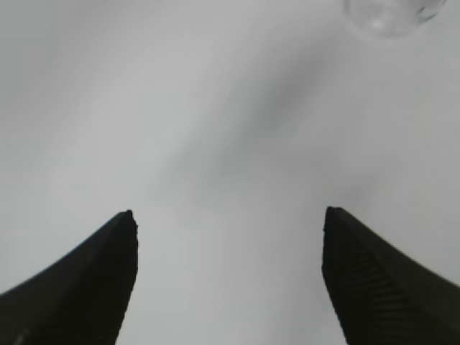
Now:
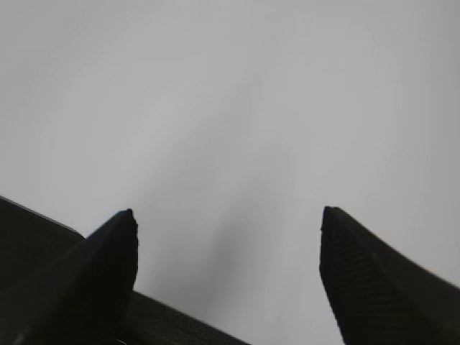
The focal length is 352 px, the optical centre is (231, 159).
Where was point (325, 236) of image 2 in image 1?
on the gripper
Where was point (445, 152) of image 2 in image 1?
out of view
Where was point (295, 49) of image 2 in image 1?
out of view
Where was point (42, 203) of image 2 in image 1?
out of view
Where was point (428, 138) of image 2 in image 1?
out of view
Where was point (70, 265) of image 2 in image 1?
on the gripper
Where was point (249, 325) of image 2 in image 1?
out of view
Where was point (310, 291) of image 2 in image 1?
out of view
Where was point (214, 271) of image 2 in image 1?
out of view
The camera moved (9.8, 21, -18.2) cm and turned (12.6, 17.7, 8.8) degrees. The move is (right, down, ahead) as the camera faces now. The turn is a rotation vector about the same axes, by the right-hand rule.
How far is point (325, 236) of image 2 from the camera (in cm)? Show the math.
Match in image 1: it moves with the camera, so can't triangulate
Depth: about 11.2 cm
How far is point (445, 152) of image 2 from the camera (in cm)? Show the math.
Match in image 1: out of view, so can't triangulate
Depth: about 41.8 cm
